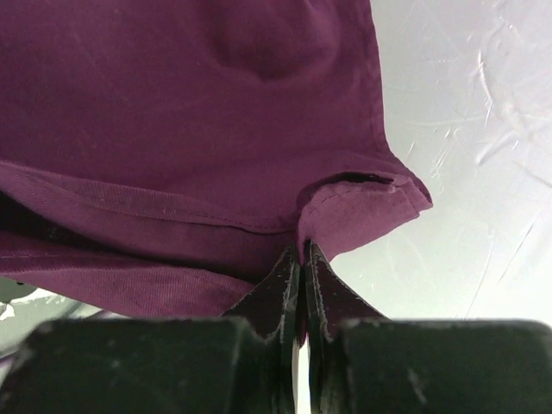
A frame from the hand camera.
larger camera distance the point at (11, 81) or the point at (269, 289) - The point at (11, 81).
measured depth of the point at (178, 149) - 20.7 cm.
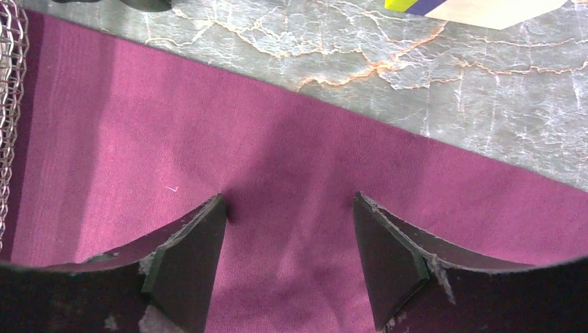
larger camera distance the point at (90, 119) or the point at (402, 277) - The point at (90, 119).
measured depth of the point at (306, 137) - 15.0 cm.
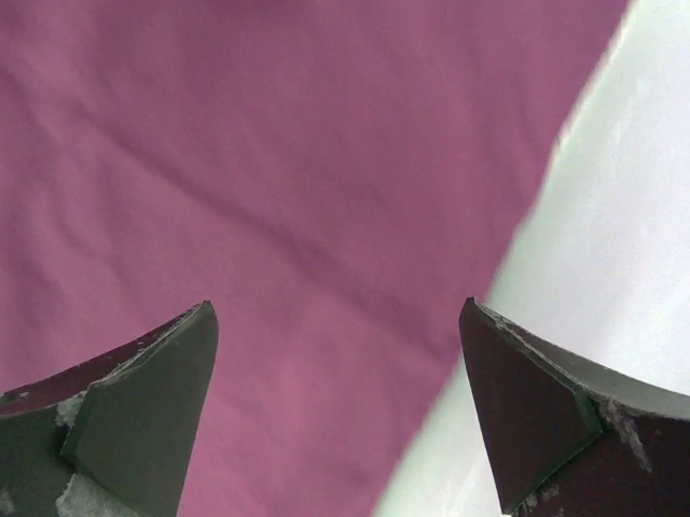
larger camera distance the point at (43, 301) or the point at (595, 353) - The point at (595, 353).
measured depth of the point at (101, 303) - 23.2 cm.
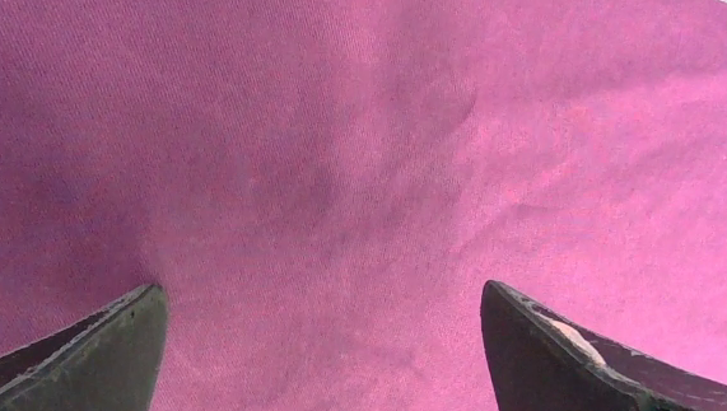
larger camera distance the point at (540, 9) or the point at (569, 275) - The point at (569, 275).
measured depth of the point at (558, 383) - 10.1 cm.
